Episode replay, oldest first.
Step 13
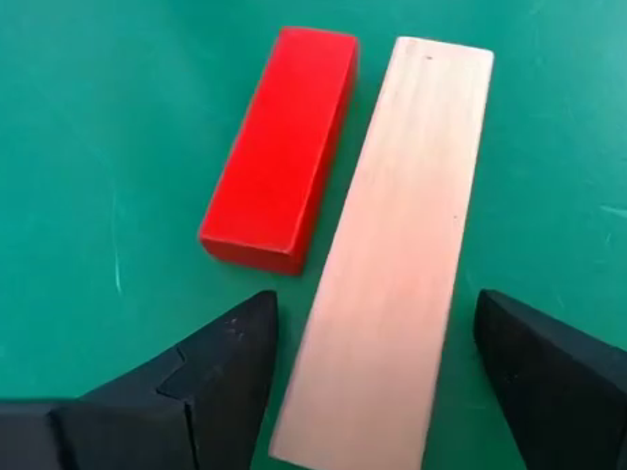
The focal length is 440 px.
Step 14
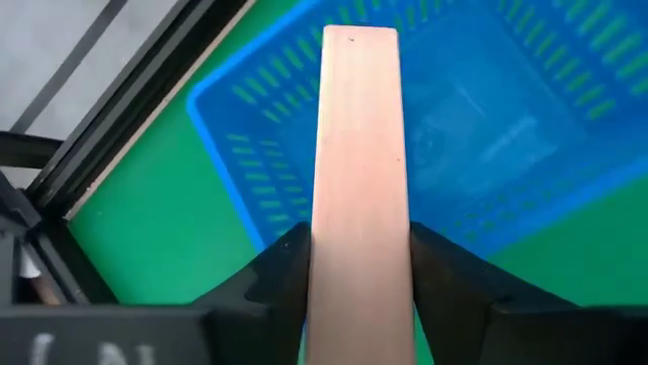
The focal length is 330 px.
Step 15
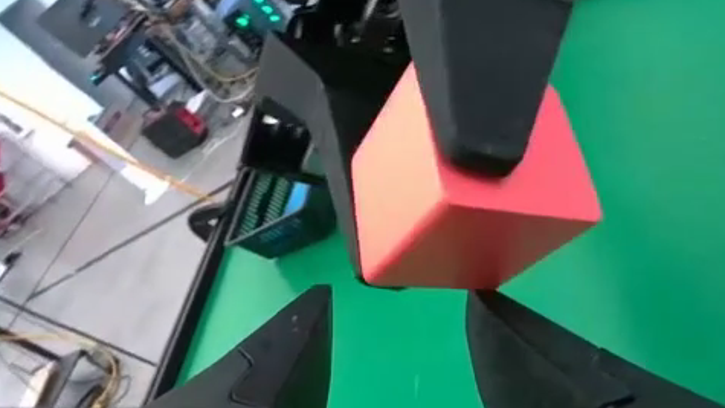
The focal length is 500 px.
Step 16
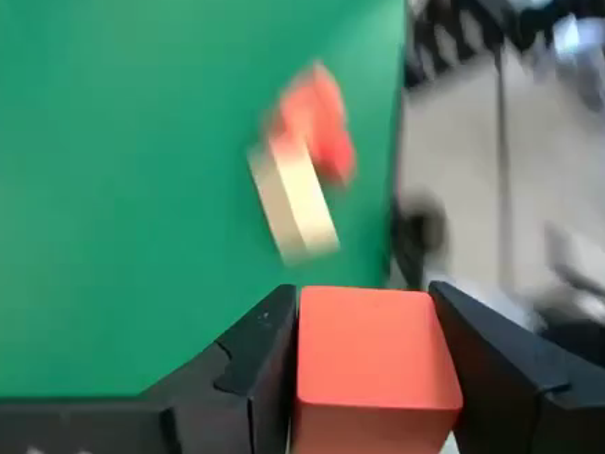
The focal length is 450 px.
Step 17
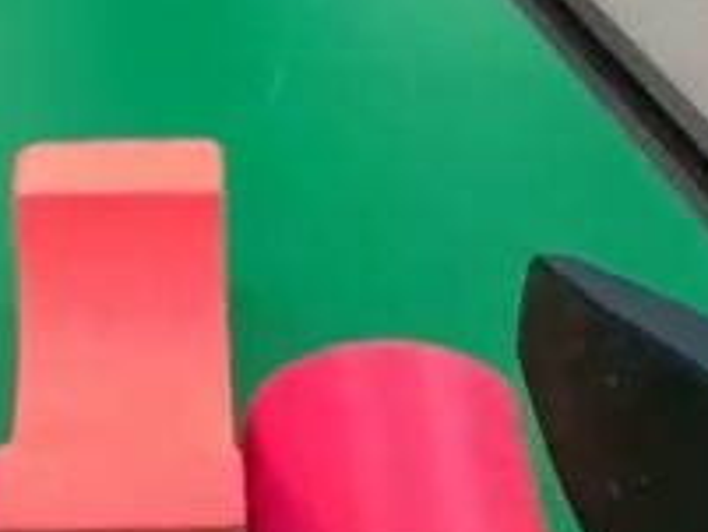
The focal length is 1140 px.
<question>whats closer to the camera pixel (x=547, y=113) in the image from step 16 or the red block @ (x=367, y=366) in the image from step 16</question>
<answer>the red block @ (x=367, y=366) in the image from step 16</answer>
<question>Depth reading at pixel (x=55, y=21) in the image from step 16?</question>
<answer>about 245 mm</answer>
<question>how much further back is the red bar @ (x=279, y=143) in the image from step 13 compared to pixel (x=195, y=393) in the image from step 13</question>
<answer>about 48 mm</answer>
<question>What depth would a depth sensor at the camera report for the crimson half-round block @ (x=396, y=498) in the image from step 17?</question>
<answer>about 142 mm</answer>
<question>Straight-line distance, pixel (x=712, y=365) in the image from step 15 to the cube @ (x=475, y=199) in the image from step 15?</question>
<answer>about 226 mm</answer>
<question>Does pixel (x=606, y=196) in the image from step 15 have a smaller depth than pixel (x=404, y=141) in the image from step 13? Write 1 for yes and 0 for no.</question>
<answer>0</answer>
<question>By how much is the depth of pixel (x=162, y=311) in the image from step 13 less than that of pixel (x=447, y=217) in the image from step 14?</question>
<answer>49 mm</answer>
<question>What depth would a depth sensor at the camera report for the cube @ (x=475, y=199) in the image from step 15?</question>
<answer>about 70 mm</answer>
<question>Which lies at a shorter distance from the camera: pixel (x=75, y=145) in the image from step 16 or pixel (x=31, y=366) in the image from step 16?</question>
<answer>pixel (x=31, y=366) in the image from step 16</answer>
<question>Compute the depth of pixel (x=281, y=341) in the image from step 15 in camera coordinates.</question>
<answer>about 75 mm</answer>
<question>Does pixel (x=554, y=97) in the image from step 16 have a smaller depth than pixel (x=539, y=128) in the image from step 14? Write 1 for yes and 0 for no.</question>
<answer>0</answer>
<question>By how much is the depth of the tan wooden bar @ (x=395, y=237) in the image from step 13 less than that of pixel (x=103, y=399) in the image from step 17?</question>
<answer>52 mm</answer>
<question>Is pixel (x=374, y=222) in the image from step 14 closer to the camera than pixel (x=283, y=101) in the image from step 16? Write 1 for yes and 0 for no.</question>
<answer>1</answer>
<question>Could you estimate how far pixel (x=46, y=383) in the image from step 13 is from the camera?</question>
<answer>about 107 mm</answer>
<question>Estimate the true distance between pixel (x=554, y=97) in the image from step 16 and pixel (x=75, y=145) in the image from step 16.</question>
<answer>about 3501 mm</answer>
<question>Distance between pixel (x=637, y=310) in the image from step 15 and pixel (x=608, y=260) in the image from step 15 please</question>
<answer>about 38 mm</answer>
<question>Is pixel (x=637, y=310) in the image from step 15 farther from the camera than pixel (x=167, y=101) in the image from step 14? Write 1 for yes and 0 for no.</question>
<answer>1</answer>
